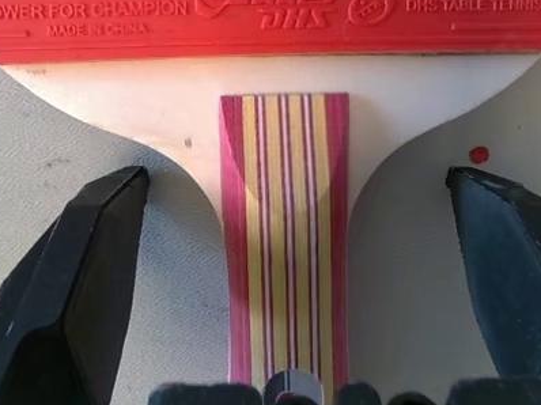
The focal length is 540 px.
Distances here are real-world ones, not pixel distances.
Q1. Tell me the distance between the spot at [190, 76] and the spot at [515, 30]. Tell me briefly.
A1. Roughly 6.3 cm in a straight line.

Q2. distance from the spot at [260, 94] to the spot at [462, 226]? Answer in a sentence.
A2. The distance is about 5.3 cm.

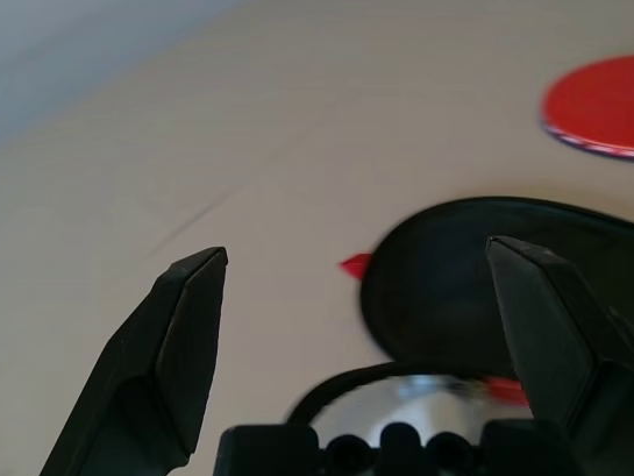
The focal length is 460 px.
Q3. Tell me the distance between the spot at [361, 457] and the spot at [453, 463]. Tell me briefly.
A3. Roughly 1.3 cm in a straight line.

Q4. distance from the spot at [443, 327] to the spot at [257, 435]? Answer in a sentence.
A4. The distance is about 23.2 cm.

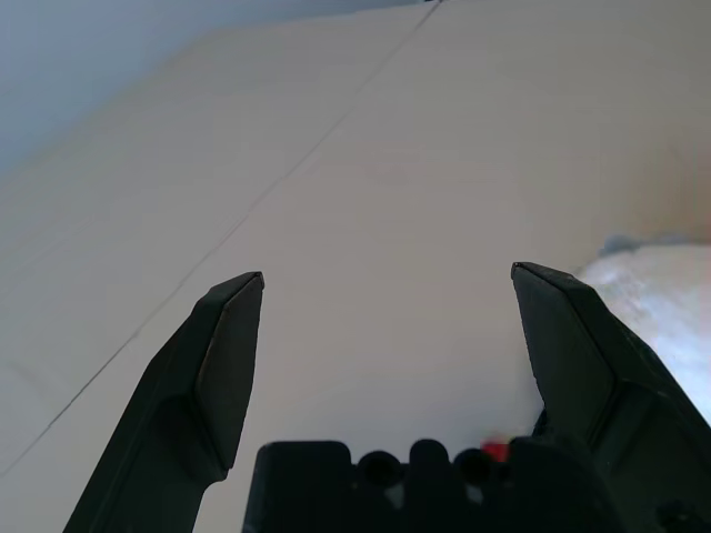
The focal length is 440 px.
Q5. Tell me the distance between the spot at [217, 395] and the spot at [648, 238]. Tell me briefly.
A5. Roughly 26.2 cm in a straight line.

Q6. distance from the spot at [500, 482] to the spot at [139, 453]? Answer in a sentence.
A6. The distance is about 5.5 cm.

